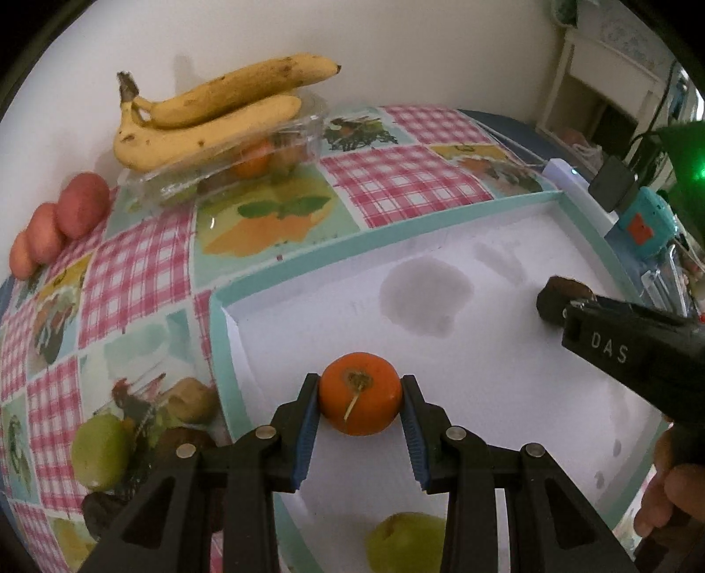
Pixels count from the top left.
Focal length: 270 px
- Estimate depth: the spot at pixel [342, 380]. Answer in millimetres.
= 99
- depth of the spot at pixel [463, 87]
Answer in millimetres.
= 308
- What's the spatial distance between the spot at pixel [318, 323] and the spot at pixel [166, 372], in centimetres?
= 9.8
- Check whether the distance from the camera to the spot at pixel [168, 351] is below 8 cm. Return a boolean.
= false
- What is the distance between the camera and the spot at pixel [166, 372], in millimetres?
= 128
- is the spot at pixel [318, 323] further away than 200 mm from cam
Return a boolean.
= false
